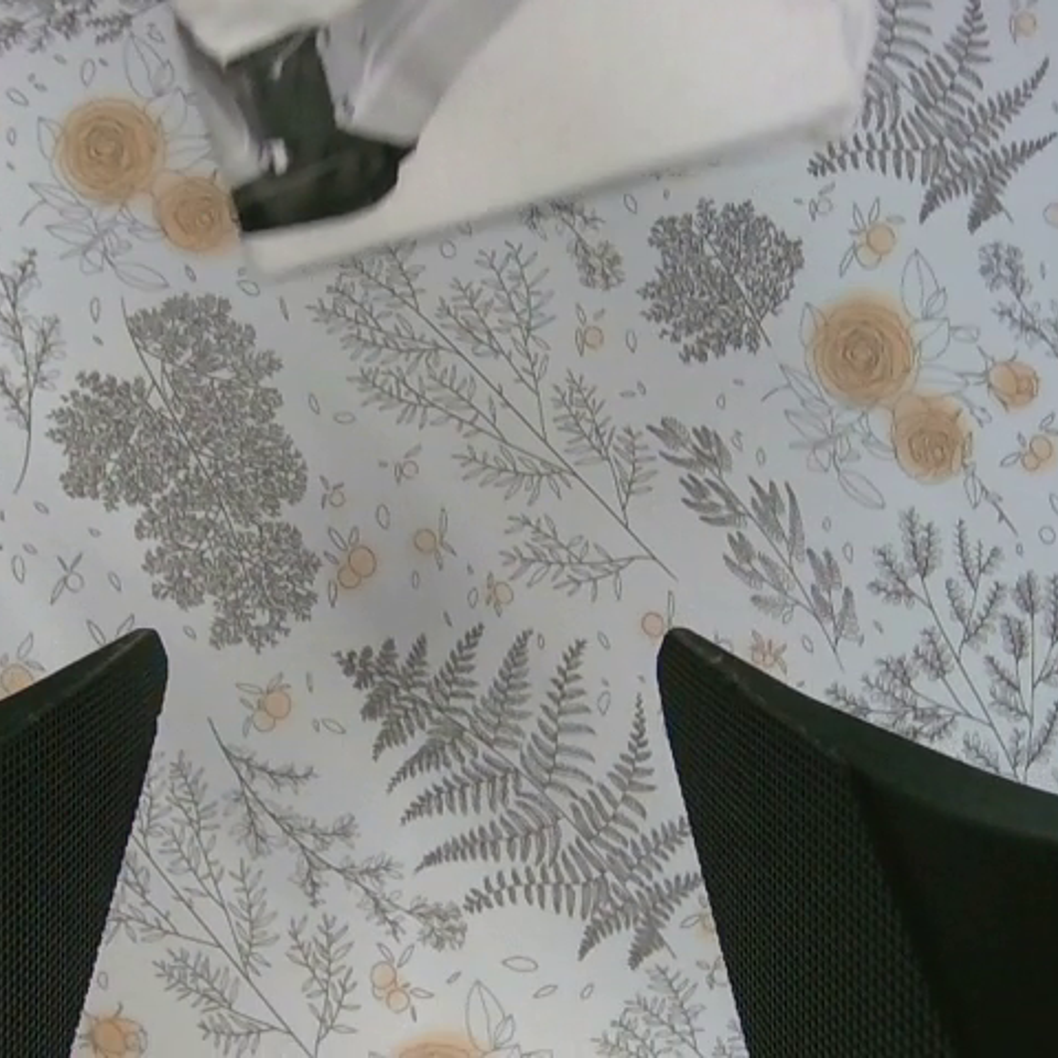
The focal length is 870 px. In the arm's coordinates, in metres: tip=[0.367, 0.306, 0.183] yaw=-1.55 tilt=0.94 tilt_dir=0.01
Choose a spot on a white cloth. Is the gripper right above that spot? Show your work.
White cloth: at (589, 93)
Where the gripper would land: (410, 623)
Error right in the picture ≈ 0.066 m
Error up in the picture ≈ 0.195 m
Picture right, in the arm's axes = (cos(yaw), sin(yaw)) = (cos(-1.55), sin(-1.55)) = (0.021, -1.000)
Picture up, in the arm's axes = (-sin(yaw), cos(yaw)) = (1.000, 0.021)
Move = error right × picture right + error up × picture up = 0.066 × (0.021, -1.000) + 0.195 × (1.000, 0.021) = (0.196, -0.062) m
Goal = tip + move = (0.367, 0.306) + (0.196, -0.062) = (0.563, 0.244) m
Distance to move = √(0.196² + (-0.062)²) = 0.206 m
Lined up (within 0.02 m)? 0.206 ≥ 0.02, so no
